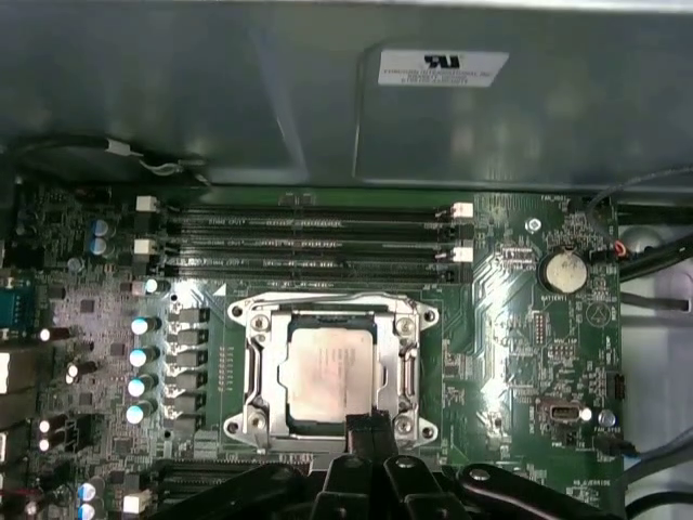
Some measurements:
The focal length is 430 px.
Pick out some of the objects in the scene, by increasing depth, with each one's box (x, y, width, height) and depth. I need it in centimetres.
- cylindrical capacitor: [78, 477, 27, 26], 19.6 cm
- cylindrical capacitor: [39, 430, 27, 22], 19.6 cm
- cylindrical capacitor: [67, 361, 30, 17], 19.6 cm
- cylindrical capacitor: [39, 414, 29, 19], 19.7 cm
- cylindrical capacitor: [39, 327, 31, 15], 19.7 cm
- cylindrical capacitor: [126, 400, 31, 25], 19.9 cm
- cylindrical capacitor: [128, 375, 30, 23], 19.9 cm
- cylindrical capacitor: [129, 346, 31, 22], 20.0 cm
- cylindrical capacitor: [131, 316, 30, 20], 20.1 cm
- metal CPU socket bracket: [223, 292, 217, 161], 20.1 cm
- cylindrical capacitor: [144, 278, 27, 17], 20.3 cm
- cylindrical capacitor: [89, 237, 26, 21], 20.4 cm
- cylindrical capacitor: [91, 219, 24, 19], 20.5 cm
- cylindrical capacitor: [67, 257, 17, 17], 20.9 cm
- cylindrical capacitor: [47, 285, 20, 15], 21.0 cm
- black RAM slot: [176, 206, 273, 17], 21.2 cm
- black RAM slot: [167, 224, 292, 19], 21.2 cm
- black cable: [620, 291, 70, 21], 22.4 cm

